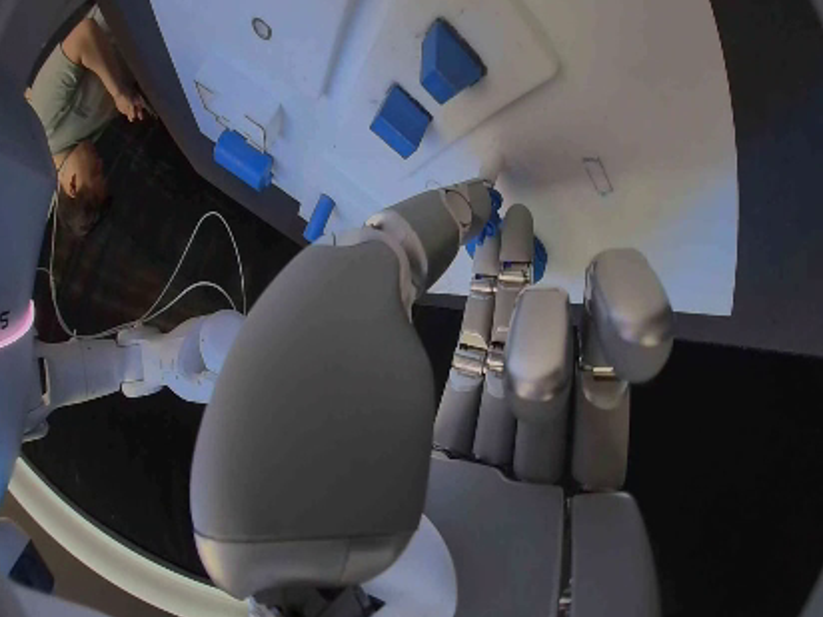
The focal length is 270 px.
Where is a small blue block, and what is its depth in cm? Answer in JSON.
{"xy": [400, 120], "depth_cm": 10.7}
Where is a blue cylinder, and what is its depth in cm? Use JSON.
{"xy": [316, 224], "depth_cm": 24.4}
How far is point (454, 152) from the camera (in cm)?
14.2
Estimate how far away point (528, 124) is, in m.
0.103
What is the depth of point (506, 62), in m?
0.077
